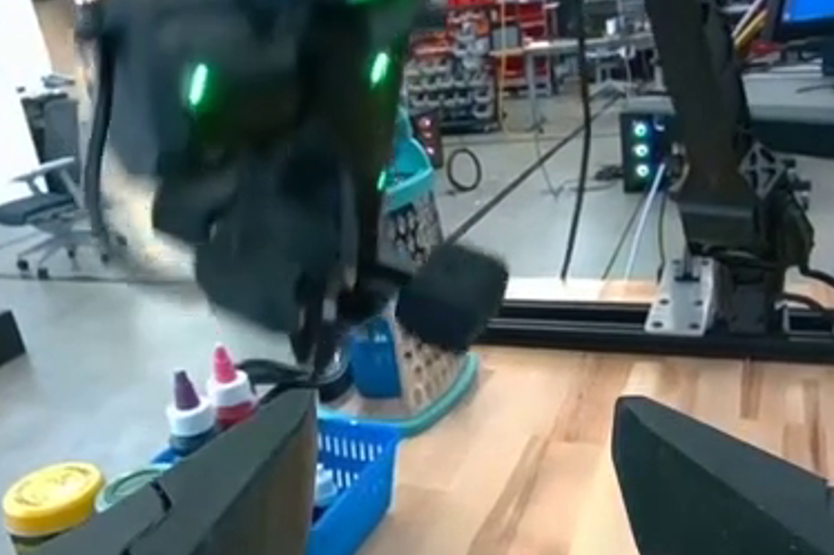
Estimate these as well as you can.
Please report the distance between the lens and the small bottle at pixel column 228, row 386. Answer in cm.
Answer: 48.3
does the gripper need to shift right to line up with the small bottle at pixel column 228, row 386
Yes or no?
Answer: no
